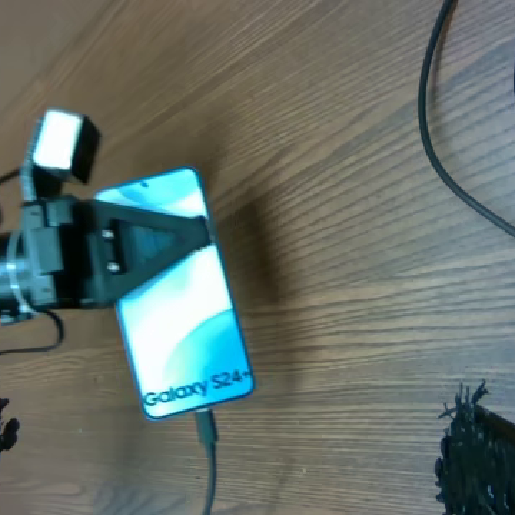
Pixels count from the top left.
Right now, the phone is 22 centimeters from the gripper tips.
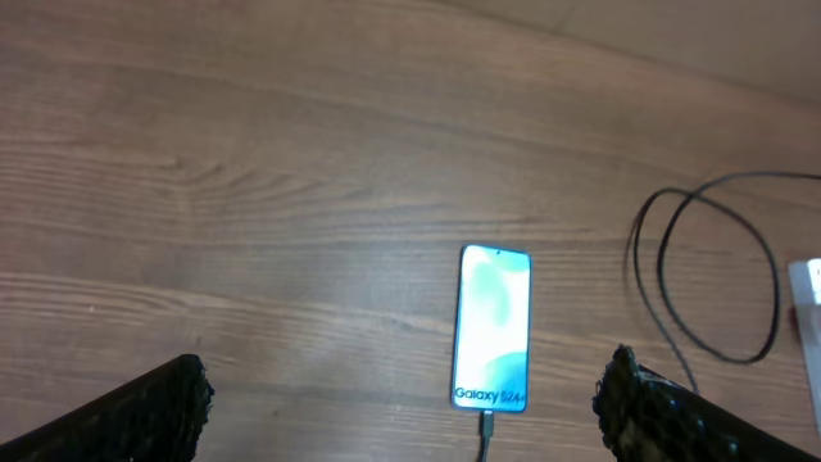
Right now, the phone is 33 centimeters from the gripper tips.
